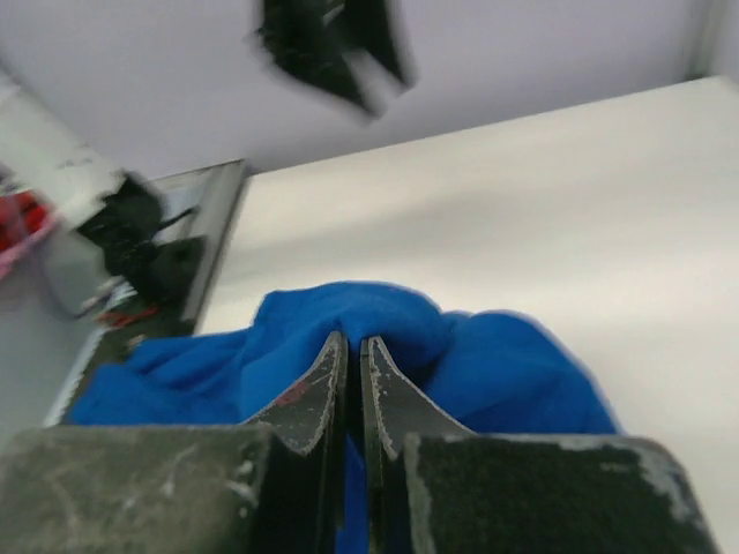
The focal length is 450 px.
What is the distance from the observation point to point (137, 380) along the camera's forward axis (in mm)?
439

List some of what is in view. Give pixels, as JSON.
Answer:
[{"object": "blue t-shirt", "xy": [508, 369]}]

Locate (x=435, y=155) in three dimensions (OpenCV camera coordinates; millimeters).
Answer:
(95, -180, 649)

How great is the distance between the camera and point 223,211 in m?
0.678

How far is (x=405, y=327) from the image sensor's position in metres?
0.156

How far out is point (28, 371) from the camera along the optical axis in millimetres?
535

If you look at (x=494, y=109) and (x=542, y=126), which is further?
(x=494, y=109)

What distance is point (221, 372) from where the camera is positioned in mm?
440

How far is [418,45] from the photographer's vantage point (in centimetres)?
65.4

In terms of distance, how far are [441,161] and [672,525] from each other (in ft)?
2.083

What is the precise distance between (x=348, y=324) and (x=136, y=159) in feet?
2.599

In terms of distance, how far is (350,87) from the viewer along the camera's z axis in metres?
0.314

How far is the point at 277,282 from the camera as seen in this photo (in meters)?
0.539

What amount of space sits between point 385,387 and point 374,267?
42.1 centimetres

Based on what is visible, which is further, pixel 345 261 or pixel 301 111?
pixel 301 111

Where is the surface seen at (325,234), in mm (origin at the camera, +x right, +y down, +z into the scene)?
(-57, -59, 582)

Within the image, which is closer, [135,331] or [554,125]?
[135,331]

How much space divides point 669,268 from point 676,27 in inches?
17.44
